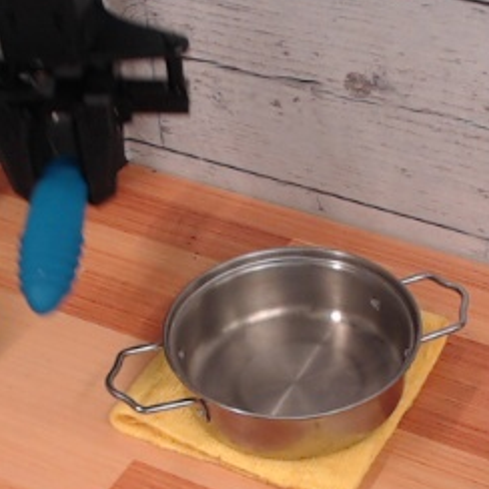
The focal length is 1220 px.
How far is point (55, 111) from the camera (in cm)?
45.9
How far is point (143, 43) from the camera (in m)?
0.44
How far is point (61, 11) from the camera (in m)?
0.42
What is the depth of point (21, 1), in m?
0.42
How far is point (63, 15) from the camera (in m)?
0.42
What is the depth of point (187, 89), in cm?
45.5
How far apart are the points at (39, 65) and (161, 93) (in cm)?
4.6
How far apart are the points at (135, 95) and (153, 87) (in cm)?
0.8
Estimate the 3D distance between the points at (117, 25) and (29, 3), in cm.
4.1
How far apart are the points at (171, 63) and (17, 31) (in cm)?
5.5
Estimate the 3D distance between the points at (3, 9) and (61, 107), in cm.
4.7
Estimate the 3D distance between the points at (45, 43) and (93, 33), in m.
0.02
